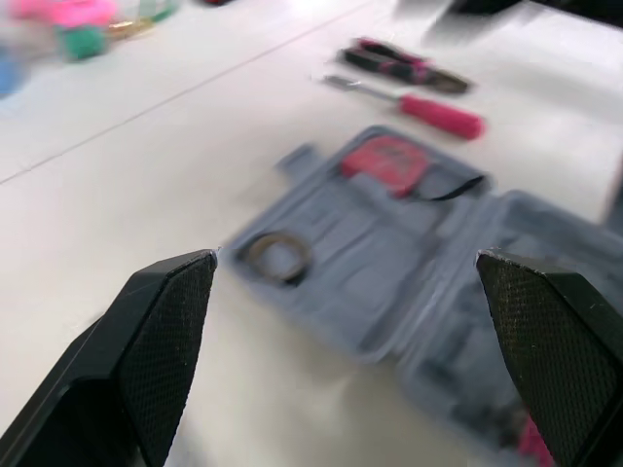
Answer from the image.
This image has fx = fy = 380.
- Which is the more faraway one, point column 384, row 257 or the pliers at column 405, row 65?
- The pliers at column 405, row 65.
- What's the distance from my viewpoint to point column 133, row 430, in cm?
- 6.1 cm.
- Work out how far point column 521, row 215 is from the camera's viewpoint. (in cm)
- 29.8 cm.
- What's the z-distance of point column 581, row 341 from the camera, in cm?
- 6.3 cm.
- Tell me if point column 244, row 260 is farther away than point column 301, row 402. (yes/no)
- Yes.
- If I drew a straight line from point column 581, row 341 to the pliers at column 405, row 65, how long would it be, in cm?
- 43.1 cm.
